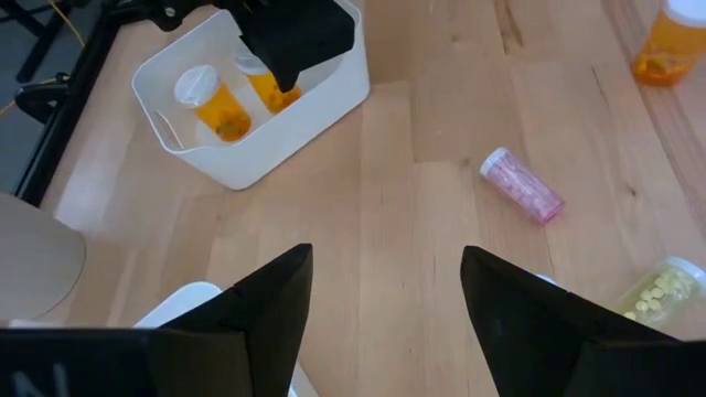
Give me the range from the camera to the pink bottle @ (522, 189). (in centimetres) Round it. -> 26 centimetres
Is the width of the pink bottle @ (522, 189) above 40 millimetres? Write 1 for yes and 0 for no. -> 0
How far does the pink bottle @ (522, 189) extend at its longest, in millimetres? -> 63 millimetres
